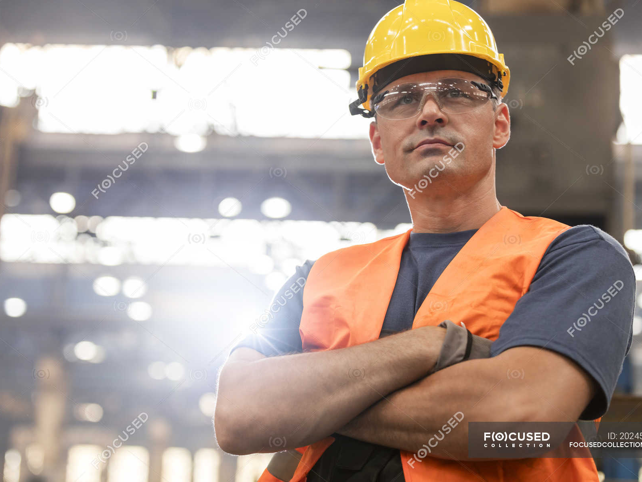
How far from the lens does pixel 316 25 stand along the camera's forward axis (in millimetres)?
11593

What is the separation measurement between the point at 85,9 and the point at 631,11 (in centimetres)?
1023

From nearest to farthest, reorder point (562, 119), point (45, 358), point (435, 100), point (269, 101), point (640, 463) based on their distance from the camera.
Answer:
point (435, 100)
point (562, 119)
point (640, 463)
point (269, 101)
point (45, 358)

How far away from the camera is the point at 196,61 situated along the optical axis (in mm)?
12425

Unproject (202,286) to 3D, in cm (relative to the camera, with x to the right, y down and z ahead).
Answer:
(-384, 147, 1919)

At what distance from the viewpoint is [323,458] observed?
1.69 meters

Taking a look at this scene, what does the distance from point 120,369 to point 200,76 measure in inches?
667

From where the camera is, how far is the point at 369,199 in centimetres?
1365

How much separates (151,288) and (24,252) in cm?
387

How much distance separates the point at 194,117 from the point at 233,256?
4375 mm

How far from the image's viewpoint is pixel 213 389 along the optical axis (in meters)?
21.0

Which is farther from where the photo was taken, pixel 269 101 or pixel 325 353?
pixel 269 101

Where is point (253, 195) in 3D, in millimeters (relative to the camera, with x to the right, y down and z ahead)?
(-1575, -1058, 13938)

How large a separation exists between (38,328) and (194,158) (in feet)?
34.4

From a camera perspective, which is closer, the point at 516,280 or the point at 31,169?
the point at 516,280

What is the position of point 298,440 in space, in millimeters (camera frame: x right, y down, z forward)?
(-60, 534, 1592)

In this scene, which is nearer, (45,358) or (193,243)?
(193,243)

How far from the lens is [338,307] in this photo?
6.05 ft

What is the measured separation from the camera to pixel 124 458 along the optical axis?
26.9 m

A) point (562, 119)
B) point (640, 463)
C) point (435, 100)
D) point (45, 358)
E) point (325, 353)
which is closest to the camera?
point (325, 353)

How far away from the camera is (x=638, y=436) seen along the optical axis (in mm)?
2542

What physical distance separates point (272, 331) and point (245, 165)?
1085 cm

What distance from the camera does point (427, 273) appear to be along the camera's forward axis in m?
1.90
